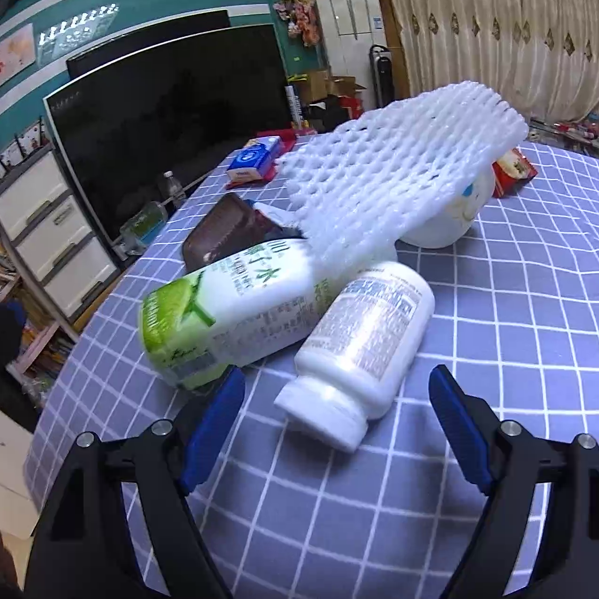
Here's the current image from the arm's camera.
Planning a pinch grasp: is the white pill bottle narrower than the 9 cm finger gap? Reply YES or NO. YES
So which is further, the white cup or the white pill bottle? It's the white cup.
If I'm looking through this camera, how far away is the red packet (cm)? Close to 23.4 cm.
